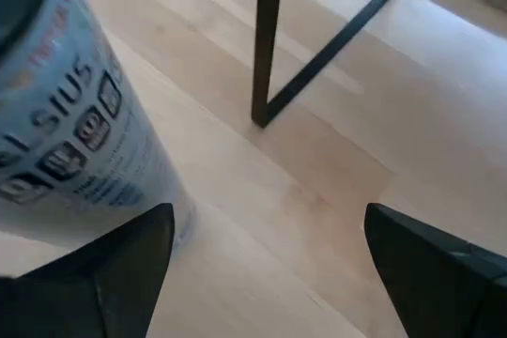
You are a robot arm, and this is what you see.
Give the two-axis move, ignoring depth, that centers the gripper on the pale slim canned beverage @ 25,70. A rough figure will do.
left: 0.04 metres, then up: 0.05 metres
